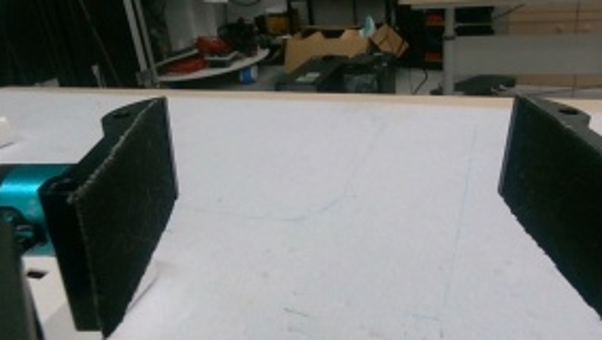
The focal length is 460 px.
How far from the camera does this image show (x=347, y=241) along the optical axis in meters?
0.246

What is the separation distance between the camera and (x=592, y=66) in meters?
1.614

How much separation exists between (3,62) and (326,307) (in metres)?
1.367

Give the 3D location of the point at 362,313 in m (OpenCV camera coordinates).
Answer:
(0.026, 0.061, 0.199)

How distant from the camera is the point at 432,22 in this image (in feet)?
8.653

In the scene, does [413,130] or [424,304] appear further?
[413,130]

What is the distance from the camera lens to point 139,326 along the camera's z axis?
0.680 ft

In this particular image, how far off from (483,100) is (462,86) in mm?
2126

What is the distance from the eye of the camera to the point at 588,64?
5.310ft

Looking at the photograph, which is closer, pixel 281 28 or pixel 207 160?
pixel 207 160

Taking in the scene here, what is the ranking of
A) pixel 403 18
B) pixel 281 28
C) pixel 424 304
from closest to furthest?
pixel 424 304, pixel 403 18, pixel 281 28

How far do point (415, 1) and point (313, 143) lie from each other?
3.561ft

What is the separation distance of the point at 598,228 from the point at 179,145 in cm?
34.6

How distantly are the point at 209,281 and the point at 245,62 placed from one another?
286.1cm

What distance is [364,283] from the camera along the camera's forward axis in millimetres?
216

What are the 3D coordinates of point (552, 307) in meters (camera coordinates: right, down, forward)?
(0.103, 0.056, 0.191)

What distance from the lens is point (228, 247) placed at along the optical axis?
25.3 centimetres

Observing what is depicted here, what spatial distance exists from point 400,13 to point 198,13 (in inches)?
50.86

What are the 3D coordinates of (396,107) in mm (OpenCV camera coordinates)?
(86, -57, 414)

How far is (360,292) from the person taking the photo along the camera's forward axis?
21.1 cm

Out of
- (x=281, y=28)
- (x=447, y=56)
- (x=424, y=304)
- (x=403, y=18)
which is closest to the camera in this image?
(x=424, y=304)

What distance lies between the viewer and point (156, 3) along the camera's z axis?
9.139 ft

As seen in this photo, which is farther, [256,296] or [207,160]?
[207,160]
